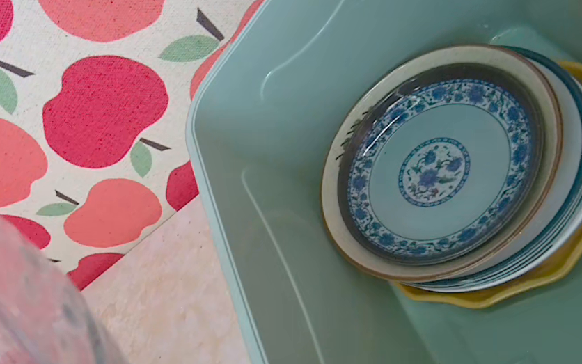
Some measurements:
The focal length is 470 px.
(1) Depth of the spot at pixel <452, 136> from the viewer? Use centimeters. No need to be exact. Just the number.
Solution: 42
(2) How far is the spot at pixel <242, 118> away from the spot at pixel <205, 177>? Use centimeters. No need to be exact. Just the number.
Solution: 8
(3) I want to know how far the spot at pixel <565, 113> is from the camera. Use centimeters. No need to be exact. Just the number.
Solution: 36
